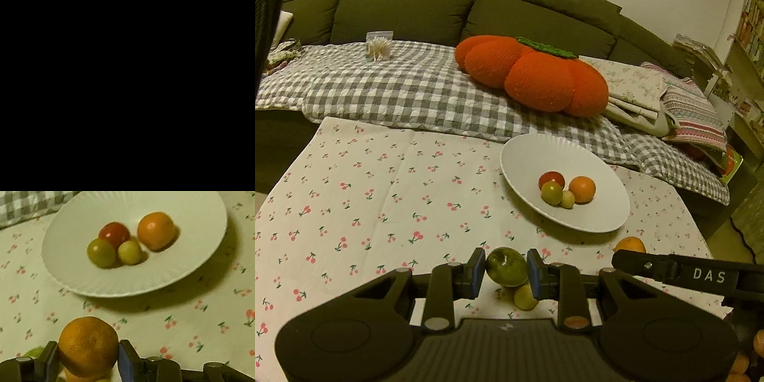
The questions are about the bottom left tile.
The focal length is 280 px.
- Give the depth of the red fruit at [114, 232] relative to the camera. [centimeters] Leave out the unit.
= 30.3
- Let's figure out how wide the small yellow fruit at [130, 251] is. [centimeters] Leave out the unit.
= 2.6
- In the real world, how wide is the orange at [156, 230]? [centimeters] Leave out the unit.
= 4.2
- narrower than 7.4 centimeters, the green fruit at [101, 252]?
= Yep
